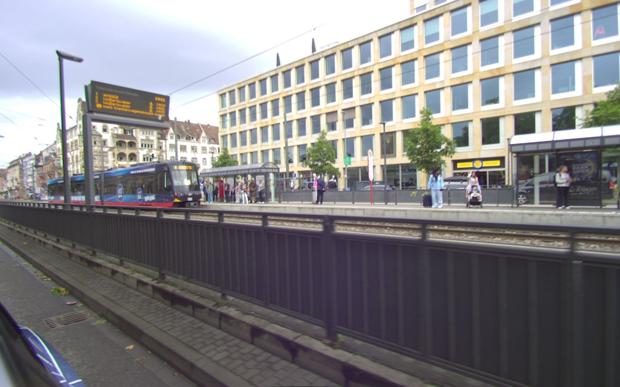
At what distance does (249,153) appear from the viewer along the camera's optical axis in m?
54.5

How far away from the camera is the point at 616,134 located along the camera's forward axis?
10830 millimetres

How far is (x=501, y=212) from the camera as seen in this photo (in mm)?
10941

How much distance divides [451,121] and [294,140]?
71.6 feet

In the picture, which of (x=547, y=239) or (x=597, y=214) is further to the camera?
(x=597, y=214)

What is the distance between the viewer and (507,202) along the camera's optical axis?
573 inches

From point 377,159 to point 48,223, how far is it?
34.1 metres

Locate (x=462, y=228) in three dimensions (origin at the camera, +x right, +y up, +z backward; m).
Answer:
(5.34, -1.20, -10.95)

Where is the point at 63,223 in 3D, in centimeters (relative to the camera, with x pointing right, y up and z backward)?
(-564, -72, -752)

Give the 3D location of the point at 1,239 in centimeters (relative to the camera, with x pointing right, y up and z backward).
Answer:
(-980, -146, -1039)

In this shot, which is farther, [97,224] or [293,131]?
[293,131]

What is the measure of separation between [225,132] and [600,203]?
5398 centimetres

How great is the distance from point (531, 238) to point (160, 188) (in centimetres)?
2044

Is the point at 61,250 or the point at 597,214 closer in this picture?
the point at 61,250

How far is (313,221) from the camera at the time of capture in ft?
44.0

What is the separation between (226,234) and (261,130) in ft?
153

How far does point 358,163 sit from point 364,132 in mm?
3822

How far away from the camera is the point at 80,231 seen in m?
6.64

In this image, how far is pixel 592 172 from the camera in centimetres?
1255

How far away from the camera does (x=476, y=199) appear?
13537 millimetres

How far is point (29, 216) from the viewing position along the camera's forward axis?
10.3 meters

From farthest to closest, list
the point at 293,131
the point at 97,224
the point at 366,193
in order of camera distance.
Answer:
the point at 293,131
the point at 366,193
the point at 97,224

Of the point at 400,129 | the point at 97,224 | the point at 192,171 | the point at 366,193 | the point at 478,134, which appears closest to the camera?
the point at 97,224
